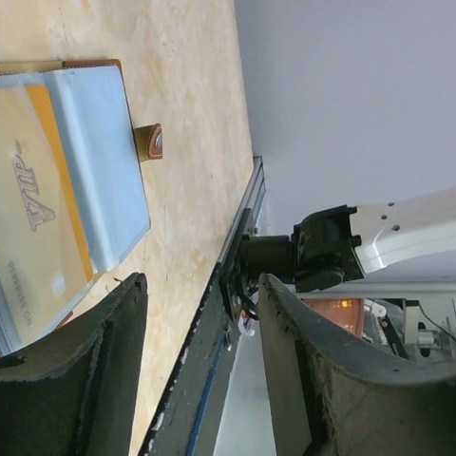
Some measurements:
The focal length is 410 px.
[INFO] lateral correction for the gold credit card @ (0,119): left
